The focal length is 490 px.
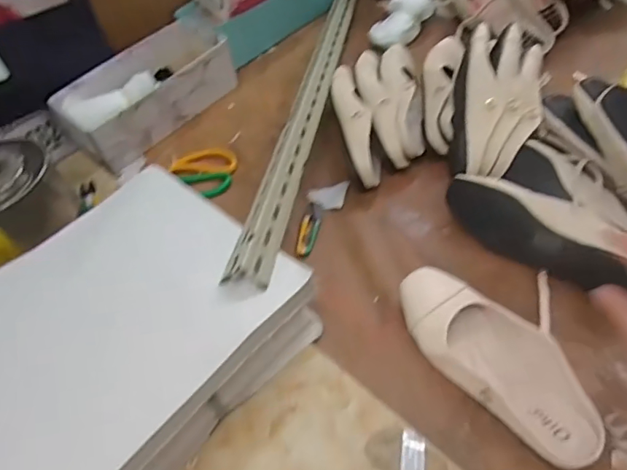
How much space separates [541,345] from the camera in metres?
0.479

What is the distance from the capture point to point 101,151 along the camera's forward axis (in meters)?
0.668

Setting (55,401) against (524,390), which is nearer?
(524,390)

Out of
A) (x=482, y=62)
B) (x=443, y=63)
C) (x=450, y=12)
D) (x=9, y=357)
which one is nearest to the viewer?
(x=9, y=357)

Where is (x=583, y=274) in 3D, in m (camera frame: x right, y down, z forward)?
(0.299, 0.044, 0.545)

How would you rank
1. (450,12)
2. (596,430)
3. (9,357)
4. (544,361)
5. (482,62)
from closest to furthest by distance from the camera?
(596,430) < (544,361) < (9,357) < (482,62) < (450,12)

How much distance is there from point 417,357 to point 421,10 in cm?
62.5

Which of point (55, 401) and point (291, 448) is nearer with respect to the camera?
point (291, 448)

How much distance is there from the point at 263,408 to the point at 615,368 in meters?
0.344

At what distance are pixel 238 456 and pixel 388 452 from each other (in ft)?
0.457

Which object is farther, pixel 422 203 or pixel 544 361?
pixel 422 203

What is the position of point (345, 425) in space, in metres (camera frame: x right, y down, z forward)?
(0.030, 0.183, 0.471)

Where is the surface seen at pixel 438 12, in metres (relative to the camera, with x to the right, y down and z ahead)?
(0.233, -0.414, 0.911)

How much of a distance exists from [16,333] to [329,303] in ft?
1.134

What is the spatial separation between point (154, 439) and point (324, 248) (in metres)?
0.299

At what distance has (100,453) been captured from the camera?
1.976 ft

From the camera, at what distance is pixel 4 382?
20.67 inches

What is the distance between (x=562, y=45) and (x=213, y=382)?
766mm

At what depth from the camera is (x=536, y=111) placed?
0.633 metres

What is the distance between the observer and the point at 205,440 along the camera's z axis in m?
0.465

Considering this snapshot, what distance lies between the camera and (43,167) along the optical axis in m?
0.605

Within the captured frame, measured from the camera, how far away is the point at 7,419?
529mm

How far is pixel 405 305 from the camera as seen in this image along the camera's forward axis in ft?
1.718
